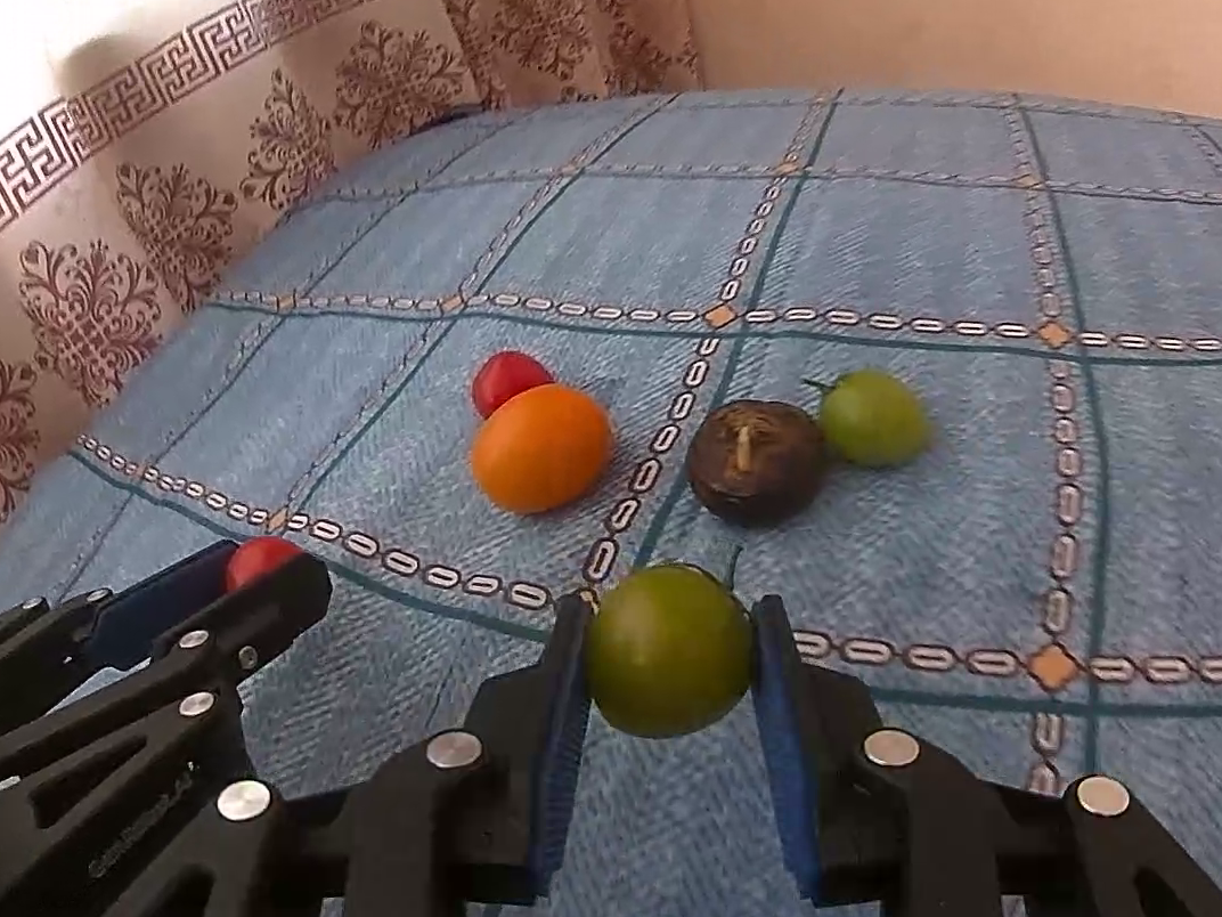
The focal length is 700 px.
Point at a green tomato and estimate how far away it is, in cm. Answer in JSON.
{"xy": [670, 644], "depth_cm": 11.3}
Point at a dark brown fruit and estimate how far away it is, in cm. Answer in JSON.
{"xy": [759, 454], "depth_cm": 18.5}
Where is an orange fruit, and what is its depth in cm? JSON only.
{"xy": [544, 444], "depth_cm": 19.9}
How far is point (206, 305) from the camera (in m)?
0.365
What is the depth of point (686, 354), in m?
0.253
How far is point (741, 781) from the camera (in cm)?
14.5
